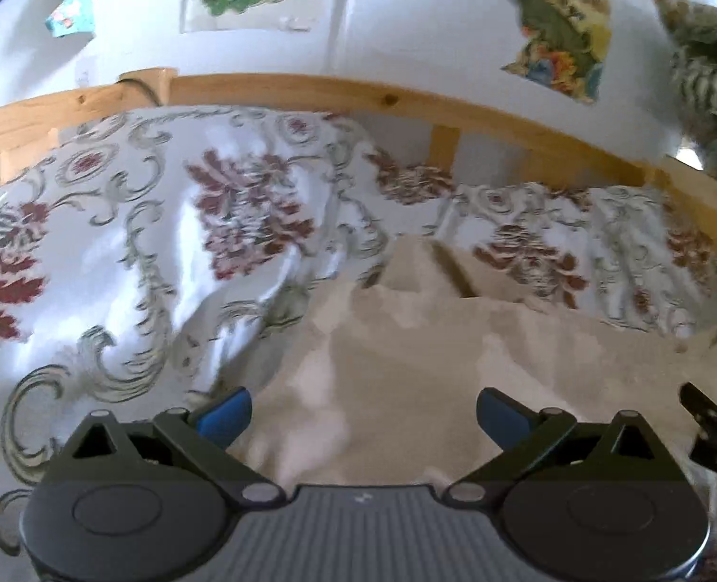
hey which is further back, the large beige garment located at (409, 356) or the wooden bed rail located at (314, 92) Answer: the wooden bed rail
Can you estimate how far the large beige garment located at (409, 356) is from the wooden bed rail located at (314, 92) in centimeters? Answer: 47.0 cm
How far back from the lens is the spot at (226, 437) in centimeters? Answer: 10.8 cm
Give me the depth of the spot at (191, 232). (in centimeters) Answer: 28.9 cm
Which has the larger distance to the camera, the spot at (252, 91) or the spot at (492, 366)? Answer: the spot at (252, 91)
